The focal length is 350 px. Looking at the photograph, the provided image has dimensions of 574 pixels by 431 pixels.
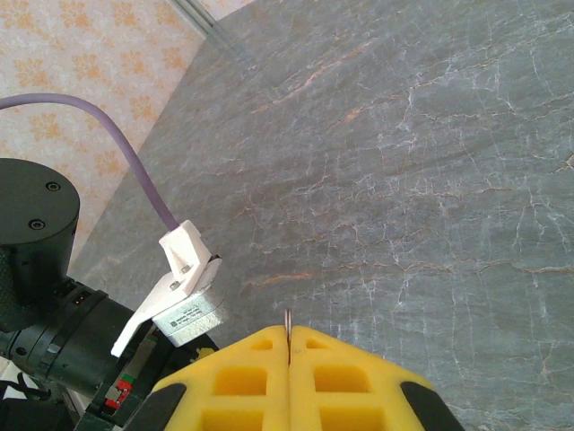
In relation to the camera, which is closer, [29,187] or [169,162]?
[29,187]

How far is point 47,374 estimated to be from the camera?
20.7 centimetres

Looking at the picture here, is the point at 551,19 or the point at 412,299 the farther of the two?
the point at 551,19

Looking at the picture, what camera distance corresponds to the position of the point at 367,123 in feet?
1.097

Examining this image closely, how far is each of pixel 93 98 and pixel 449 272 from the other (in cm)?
74.0

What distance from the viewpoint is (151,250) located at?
0.492 meters

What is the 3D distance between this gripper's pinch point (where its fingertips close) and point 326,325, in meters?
0.177

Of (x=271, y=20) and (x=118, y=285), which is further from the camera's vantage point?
(x=271, y=20)

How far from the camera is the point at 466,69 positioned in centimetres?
28.9

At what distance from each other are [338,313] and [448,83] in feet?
0.691

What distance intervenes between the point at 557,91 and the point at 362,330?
208 millimetres

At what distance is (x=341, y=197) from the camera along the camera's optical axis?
311 millimetres

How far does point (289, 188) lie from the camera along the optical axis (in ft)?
1.192

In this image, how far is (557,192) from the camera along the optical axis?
0.671 ft

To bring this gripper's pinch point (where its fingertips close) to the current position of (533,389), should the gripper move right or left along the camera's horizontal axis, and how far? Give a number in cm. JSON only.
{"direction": "right", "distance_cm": 11.9}

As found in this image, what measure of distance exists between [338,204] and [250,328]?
0.133 m

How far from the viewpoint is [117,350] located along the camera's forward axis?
0.656ft

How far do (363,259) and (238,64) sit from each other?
1.570 ft

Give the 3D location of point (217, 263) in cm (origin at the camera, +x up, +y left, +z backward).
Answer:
(-3.1, 4.5, -21.4)

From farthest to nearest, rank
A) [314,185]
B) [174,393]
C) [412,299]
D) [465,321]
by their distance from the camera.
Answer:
[314,185] → [412,299] → [465,321] → [174,393]

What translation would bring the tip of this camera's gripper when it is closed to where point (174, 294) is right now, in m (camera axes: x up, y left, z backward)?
(-0.009, 0.063, -0.094)

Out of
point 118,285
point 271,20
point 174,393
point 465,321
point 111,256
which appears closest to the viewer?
point 174,393

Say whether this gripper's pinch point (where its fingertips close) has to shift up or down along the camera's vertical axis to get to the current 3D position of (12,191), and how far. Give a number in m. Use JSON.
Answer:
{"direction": "up", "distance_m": 0.046}

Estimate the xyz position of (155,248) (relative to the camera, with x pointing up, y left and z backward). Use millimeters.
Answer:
(-50, 188, -487)

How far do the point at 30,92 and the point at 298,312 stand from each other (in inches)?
25.98

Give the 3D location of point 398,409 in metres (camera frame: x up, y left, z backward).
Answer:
(-0.032, -0.018, -0.057)

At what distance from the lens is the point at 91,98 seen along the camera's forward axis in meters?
0.696
